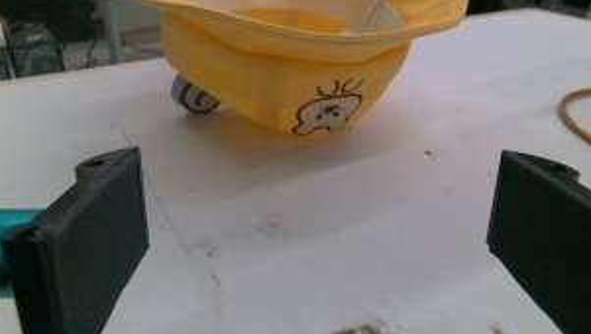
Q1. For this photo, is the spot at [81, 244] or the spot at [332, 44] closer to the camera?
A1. The spot at [81, 244].

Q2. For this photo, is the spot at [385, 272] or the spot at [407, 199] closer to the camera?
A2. The spot at [385, 272].

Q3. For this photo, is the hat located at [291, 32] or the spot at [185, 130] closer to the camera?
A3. The hat located at [291, 32].

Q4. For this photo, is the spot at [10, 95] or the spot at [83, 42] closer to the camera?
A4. The spot at [10, 95].

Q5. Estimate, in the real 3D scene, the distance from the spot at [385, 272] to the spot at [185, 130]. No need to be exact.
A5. 0.17 m.

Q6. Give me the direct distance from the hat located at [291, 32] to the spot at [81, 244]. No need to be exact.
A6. 0.16 m.

